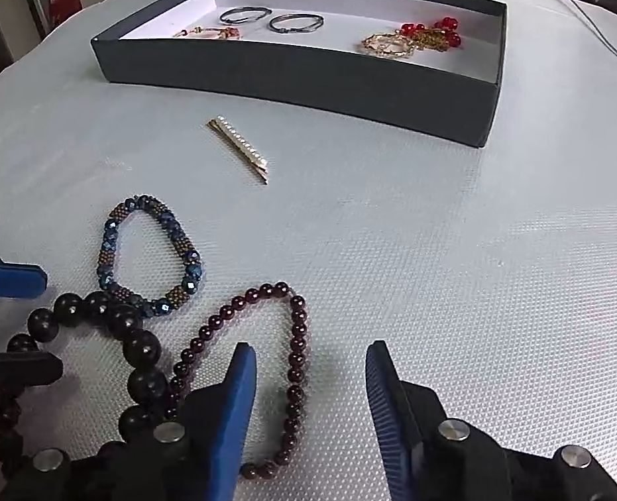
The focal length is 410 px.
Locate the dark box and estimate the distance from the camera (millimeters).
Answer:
[313, 81], 222 millimeters

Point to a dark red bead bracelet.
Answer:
[296, 352]

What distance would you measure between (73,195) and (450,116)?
21.6 cm

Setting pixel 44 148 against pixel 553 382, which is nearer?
pixel 553 382

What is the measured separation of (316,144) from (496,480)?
7.35 inches

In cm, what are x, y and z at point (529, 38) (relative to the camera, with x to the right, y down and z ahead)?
(21.3, -20.5, 31.3)

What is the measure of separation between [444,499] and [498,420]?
69mm

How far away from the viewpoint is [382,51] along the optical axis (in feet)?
0.896

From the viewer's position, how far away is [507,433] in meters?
0.118

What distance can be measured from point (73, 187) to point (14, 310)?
8.5 cm

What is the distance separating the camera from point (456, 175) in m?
0.196

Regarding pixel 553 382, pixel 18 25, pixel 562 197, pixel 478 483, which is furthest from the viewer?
pixel 18 25

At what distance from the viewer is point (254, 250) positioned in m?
0.174

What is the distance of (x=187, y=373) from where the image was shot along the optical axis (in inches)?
5.44

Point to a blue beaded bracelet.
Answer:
(150,253)

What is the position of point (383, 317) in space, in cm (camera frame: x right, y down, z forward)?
(2.8, 2.5, 15.0)

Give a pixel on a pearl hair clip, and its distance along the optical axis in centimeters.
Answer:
[240,147], 21.3 centimeters

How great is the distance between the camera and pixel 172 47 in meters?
0.239

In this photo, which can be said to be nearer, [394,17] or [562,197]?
[562,197]

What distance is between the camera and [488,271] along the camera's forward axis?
0.160 m

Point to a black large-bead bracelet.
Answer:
[140, 346]

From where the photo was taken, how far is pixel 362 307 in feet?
0.504
